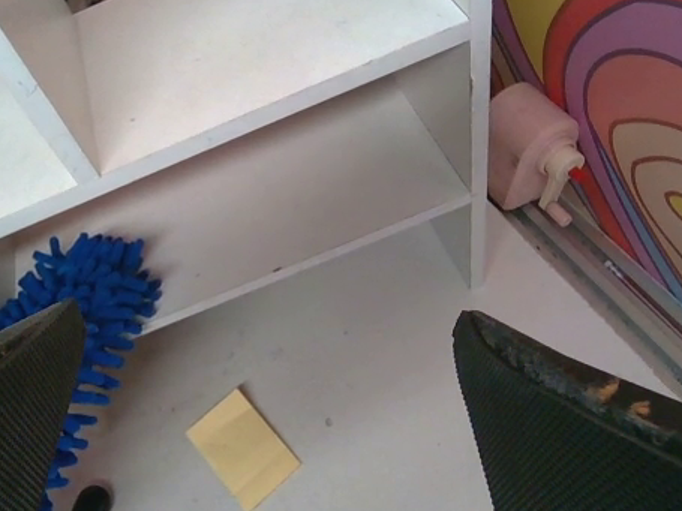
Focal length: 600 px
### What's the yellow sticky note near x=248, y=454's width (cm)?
~5.1 cm

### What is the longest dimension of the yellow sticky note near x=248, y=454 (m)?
~0.076 m

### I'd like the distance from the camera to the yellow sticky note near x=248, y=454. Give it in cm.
~43.5 cm

